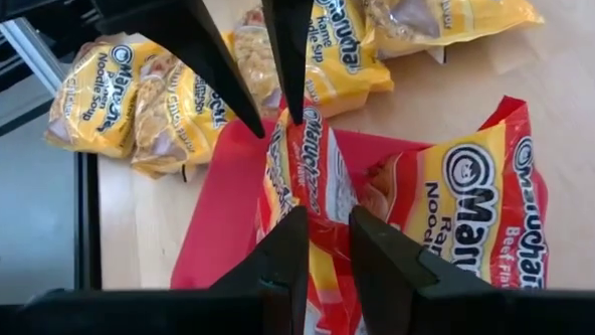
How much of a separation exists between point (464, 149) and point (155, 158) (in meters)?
0.23

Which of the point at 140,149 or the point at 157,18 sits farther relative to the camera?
the point at 140,149

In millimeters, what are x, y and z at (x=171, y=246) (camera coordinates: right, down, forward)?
(-111, 70, 289)

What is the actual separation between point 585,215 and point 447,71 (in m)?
0.13

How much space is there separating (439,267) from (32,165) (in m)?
2.18

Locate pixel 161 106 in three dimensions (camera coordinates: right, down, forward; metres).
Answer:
(-0.120, -0.054, 0.288)

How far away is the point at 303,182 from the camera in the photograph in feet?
0.46

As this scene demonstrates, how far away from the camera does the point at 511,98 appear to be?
0.13 meters

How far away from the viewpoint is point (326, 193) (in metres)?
0.14

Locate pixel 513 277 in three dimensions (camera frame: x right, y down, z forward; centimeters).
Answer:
(8.8, 4.4, 13.0)

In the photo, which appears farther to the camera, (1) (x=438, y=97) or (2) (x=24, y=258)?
(2) (x=24, y=258)

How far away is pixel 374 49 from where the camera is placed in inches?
9.19

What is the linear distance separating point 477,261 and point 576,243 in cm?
10.8

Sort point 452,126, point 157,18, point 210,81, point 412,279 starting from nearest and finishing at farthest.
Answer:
point 412,279 < point 157,18 < point 210,81 < point 452,126

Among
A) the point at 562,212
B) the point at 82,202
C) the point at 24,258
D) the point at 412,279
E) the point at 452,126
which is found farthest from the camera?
the point at 24,258

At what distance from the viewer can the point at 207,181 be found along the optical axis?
0.712 ft

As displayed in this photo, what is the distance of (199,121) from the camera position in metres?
0.27

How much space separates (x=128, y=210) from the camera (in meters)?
0.32

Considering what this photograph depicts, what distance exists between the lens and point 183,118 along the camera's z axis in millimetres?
274

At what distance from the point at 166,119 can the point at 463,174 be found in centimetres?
23.7

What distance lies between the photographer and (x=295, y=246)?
0.07m

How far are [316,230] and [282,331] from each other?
74mm
